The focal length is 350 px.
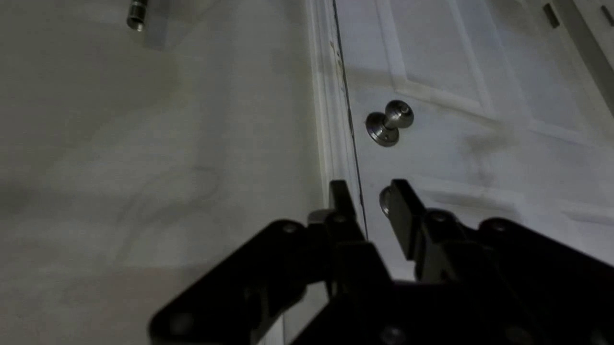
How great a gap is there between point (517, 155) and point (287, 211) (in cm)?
54.0

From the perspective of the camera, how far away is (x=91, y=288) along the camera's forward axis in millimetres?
334

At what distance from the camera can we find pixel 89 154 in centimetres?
38.1

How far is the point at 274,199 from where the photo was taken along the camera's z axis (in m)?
0.453

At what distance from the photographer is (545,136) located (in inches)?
31.65

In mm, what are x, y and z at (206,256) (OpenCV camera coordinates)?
(-113, 92, 391)

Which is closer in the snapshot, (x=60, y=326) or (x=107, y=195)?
(x=60, y=326)

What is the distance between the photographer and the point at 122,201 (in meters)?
0.376

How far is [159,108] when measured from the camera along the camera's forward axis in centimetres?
43.5

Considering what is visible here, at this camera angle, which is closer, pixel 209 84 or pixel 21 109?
pixel 21 109

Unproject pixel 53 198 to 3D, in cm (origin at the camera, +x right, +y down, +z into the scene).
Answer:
(-25.4, 2.5, 35.1)

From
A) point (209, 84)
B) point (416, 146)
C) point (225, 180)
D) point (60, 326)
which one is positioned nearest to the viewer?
point (60, 326)

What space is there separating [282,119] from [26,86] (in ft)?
0.970

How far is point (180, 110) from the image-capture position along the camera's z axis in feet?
1.460

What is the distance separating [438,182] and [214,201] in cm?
37.5

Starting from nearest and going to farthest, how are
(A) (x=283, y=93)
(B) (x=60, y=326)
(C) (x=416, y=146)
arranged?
(B) (x=60, y=326), (A) (x=283, y=93), (C) (x=416, y=146)

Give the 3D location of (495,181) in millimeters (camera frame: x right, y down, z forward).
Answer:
(350, 15, 659)

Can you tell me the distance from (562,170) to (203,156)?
2.514 ft

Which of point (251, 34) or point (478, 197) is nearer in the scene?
point (251, 34)

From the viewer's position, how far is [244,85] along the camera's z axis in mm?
505

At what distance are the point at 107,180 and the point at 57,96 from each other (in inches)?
4.38

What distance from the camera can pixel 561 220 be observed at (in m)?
0.695

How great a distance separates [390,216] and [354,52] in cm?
53.7
